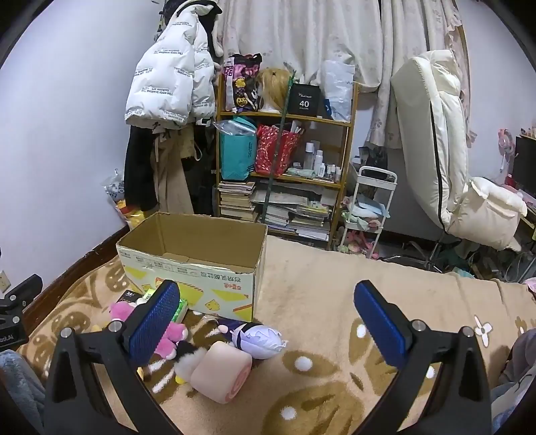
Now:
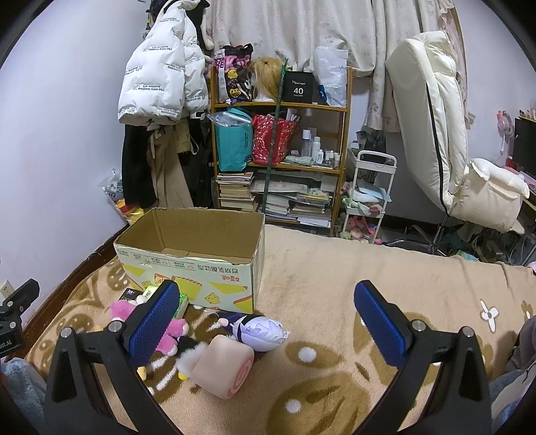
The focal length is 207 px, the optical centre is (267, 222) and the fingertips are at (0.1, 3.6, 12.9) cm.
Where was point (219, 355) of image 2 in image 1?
[218, 361]
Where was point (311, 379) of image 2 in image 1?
[306, 387]
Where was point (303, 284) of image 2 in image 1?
[302, 295]
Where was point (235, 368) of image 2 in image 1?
[233, 374]
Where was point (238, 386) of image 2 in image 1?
[236, 392]
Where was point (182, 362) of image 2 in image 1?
[180, 366]
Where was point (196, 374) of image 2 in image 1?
[194, 379]
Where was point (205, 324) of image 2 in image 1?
[204, 330]
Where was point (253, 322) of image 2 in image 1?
[253, 330]
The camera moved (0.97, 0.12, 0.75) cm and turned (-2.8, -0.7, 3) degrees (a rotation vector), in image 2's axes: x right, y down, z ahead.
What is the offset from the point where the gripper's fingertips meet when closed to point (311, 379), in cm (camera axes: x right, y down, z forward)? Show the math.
Same point in image 1: (306, 387)
Lens distortion: too large to triangulate
Depth by eye ~ 21.8 cm
Right of the camera ~ 6.0 cm
Down from the camera ~ 21.5 cm
Offset = (right, down, depth) - fingertips = (6.0, 21.5, 21.8) - (0.1, 3.6, 12.9) = (5.9, 17.9, 8.9) cm
Would the fingertips close on that exact spot? no
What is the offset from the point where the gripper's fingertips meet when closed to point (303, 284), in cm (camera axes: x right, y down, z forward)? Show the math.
Same point in image 1: (302, 295)
Lens distortion: small
Corrected for the turn = (302, 295) rotated by (2.8, 0.7, -3) degrees = (308, 282)
Disparity in x = 308 - 303 = 5 px, too small to triangulate
Depth by eye ~ 37.5 cm
Right of the camera ~ 6.9 cm
Down from the camera ~ 11.8 cm
Offset = (right, down, depth) - fingertips = (6.9, 11.8, 37.5) - (0.1, 3.6, 12.9) = (6.8, 8.2, 24.6) cm
Would the fingertips close on that exact spot? no
